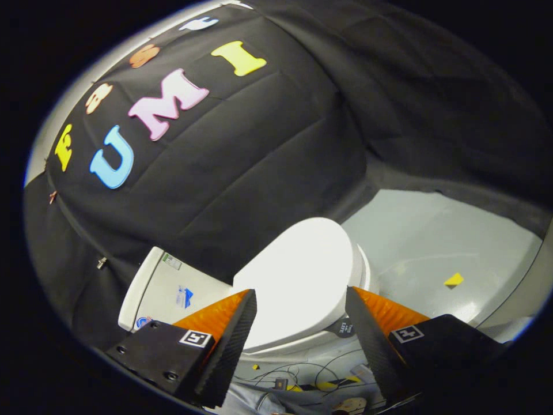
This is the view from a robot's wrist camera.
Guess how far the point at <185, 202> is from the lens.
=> 33.8 in
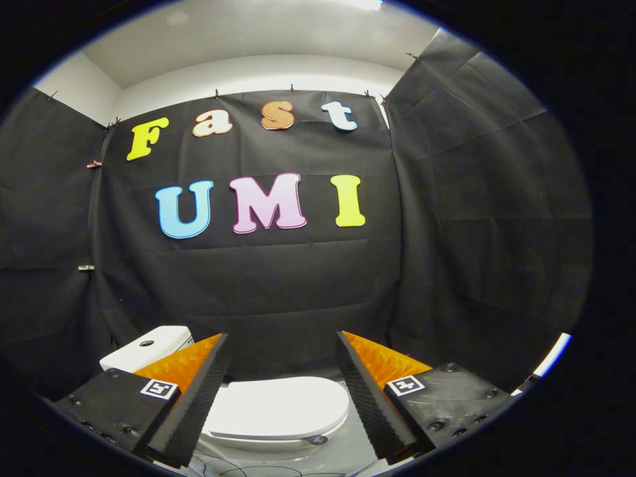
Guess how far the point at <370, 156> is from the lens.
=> 51.9 in
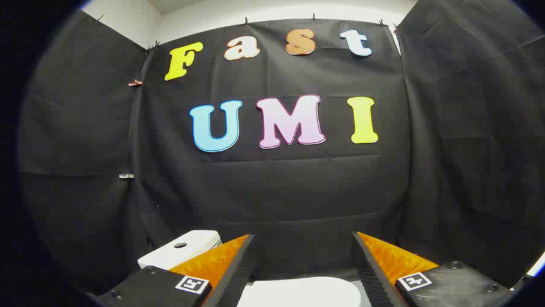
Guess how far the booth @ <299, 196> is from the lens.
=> 40.3 in
